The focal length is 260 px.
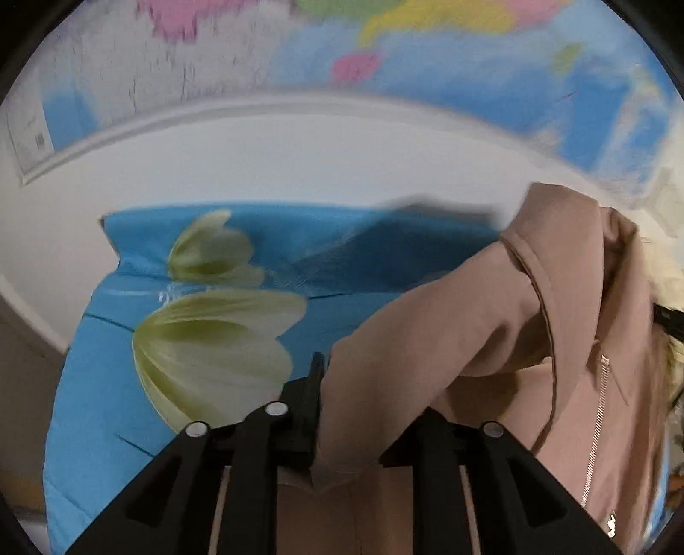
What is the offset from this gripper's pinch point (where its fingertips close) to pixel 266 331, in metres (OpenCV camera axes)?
(-0.068, 0.001, 0.091)

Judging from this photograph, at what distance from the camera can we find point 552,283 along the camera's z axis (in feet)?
0.23

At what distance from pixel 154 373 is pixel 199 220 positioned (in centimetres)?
16.8

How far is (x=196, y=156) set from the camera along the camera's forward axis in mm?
208

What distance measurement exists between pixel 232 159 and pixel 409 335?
23.9cm

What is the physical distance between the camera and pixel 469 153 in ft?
0.69

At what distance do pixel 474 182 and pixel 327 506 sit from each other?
31.1 centimetres

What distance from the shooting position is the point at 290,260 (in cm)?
28.5

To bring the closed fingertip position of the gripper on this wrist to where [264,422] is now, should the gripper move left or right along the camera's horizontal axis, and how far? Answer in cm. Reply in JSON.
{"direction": "left", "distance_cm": 2.4}

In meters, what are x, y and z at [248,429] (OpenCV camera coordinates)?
(-0.029, 0.042, 0.067)

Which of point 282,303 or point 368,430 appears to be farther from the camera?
point 282,303

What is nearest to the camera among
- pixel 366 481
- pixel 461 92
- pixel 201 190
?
pixel 366 481

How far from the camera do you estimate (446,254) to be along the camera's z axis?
28.6 cm

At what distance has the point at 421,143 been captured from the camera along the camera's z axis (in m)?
0.21

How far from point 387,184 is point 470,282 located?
0.20 meters

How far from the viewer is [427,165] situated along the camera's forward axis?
0.740 feet

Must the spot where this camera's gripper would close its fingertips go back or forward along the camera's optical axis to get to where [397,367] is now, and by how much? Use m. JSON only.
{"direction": "back", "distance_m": 0.058}

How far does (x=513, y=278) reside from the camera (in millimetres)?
76

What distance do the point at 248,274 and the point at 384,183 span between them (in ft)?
0.55

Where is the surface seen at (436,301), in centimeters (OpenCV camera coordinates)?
(3.0, 0.4, 8.1)

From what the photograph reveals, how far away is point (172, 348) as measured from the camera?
19.7 centimetres

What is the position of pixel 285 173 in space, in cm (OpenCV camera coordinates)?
(-5.8, -11.6, 23.6)

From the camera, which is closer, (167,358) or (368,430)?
(368,430)

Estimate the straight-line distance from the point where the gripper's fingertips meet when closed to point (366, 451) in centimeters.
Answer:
6.6

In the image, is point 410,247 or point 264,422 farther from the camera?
point 410,247

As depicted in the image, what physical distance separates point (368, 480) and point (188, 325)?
20.0cm

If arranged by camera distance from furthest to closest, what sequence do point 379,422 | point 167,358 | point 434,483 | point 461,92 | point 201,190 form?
point 201,190 > point 167,358 > point 461,92 > point 379,422 > point 434,483
